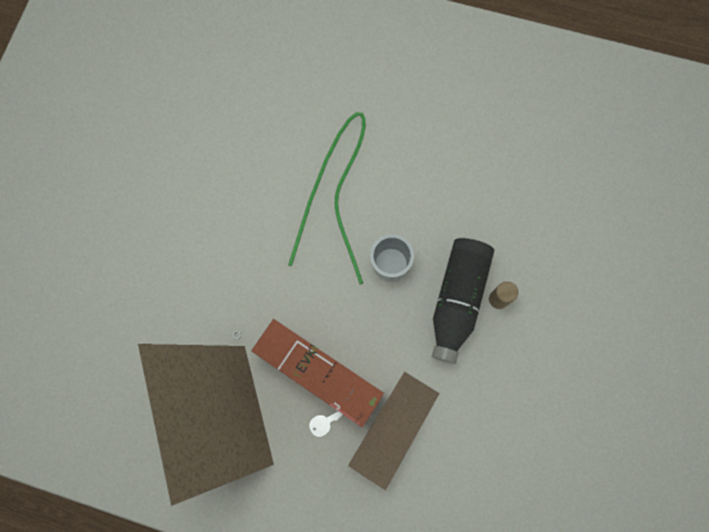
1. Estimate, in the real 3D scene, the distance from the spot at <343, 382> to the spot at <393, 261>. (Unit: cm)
17.4 cm
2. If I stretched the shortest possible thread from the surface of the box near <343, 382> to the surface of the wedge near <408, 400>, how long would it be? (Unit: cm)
0.7 cm
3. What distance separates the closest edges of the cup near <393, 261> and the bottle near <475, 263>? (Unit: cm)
4.1 cm
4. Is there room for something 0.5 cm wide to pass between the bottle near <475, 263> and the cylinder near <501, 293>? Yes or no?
yes
